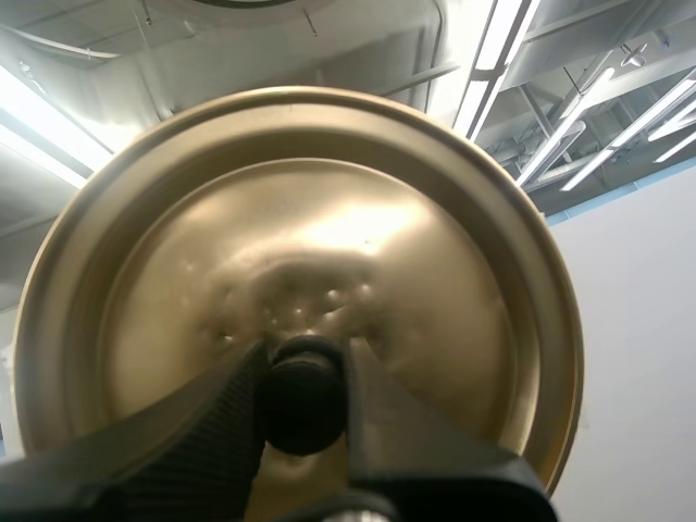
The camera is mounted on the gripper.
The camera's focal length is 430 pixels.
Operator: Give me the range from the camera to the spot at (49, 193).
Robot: 2.05 m
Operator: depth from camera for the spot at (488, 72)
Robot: 2.14 m
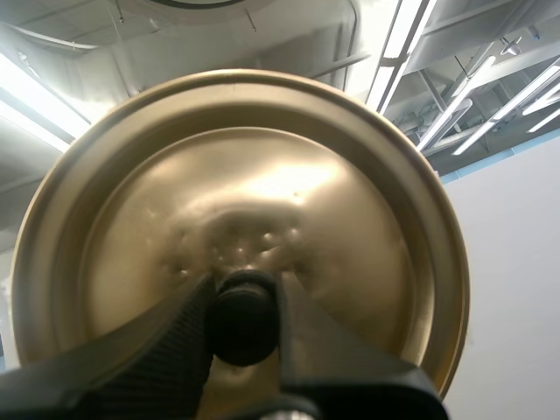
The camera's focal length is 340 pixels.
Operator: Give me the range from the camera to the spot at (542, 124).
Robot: 5.13 m
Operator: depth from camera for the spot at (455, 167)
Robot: 5.32 m
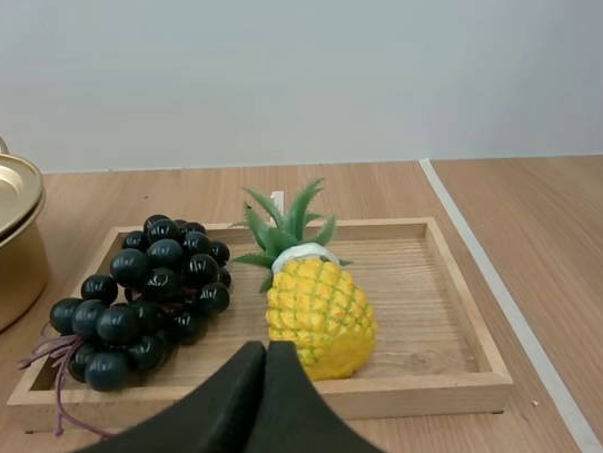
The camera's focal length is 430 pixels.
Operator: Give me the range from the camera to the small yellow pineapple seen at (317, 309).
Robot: 0.21 m
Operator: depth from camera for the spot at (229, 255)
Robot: 0.34 m
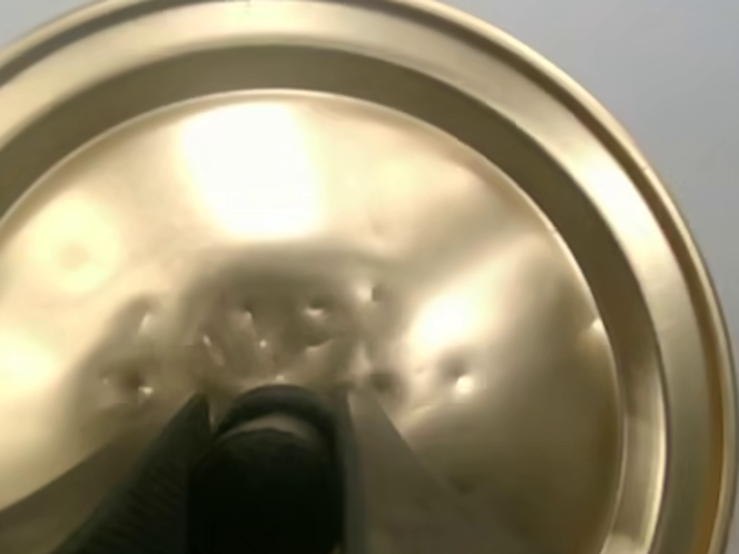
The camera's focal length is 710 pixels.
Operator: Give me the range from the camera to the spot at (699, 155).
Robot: 0.43 m
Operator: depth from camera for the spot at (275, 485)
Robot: 0.11 m
